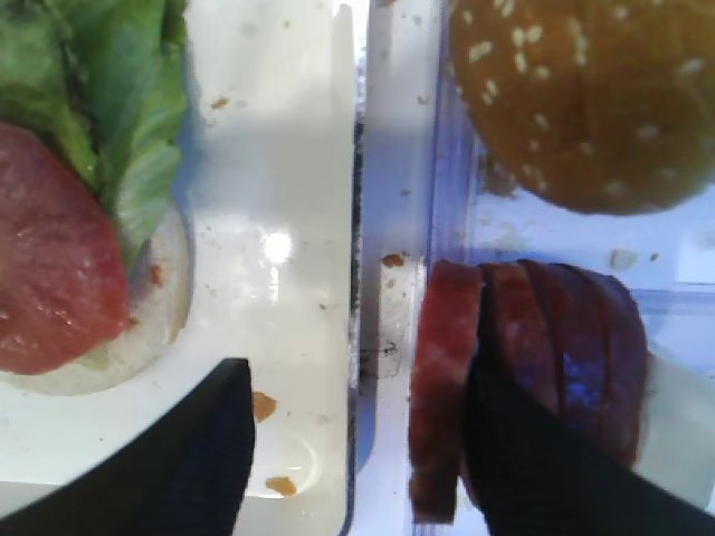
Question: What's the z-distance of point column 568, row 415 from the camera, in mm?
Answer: ~117 millimeters

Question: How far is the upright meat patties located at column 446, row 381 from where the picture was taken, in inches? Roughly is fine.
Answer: ~4 inches

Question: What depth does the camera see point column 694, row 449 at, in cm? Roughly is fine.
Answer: ~12 centimeters

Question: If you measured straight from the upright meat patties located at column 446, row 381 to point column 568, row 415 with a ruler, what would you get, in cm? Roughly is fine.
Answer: ~3 centimeters

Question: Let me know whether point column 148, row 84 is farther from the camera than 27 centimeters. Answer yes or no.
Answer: no

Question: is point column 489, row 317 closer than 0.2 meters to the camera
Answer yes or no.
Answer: yes

